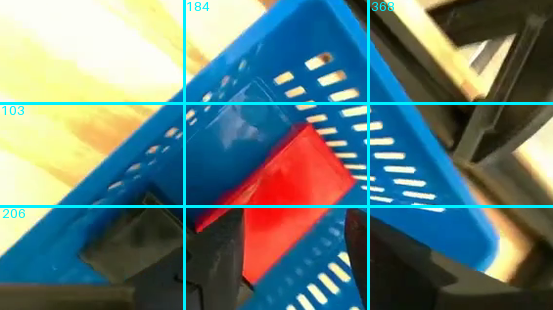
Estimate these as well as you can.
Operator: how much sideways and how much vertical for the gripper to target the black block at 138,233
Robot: left: 5.9 centimeters, down: 1.1 centimeters
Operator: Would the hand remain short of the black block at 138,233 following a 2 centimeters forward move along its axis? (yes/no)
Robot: no
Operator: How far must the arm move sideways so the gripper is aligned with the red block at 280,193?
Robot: left: 0.4 centimeters
